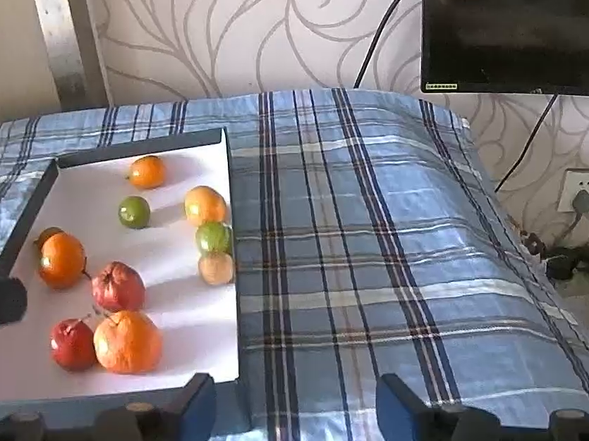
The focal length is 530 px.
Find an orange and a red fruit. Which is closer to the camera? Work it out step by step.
Orange: pixel (128, 341), depth ≈ 28.0 cm
Red fruit: pixel (116, 290), depth ≈ 31.5 cm
Comparison: 28.0 < 31.5
Closer to the camera: orange
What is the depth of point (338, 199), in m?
0.438
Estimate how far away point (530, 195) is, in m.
0.848
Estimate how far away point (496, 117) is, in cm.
75.4
